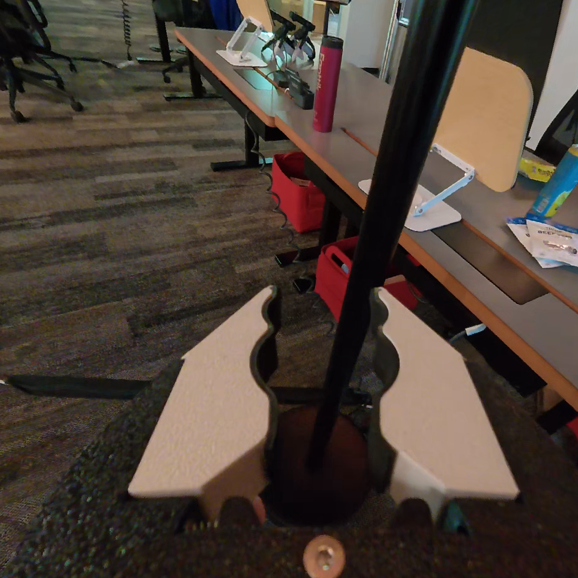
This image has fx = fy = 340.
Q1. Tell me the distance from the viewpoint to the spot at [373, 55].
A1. 460.4 centimeters.

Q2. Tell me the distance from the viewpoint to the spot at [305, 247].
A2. 189.1 centimeters.

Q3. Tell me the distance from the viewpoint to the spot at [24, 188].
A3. 207.7 centimeters.

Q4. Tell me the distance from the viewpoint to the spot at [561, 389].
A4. 46.3 centimeters.

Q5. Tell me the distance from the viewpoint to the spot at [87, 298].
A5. 151.4 centimeters.

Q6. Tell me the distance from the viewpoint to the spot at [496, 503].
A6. 5.3 centimeters.

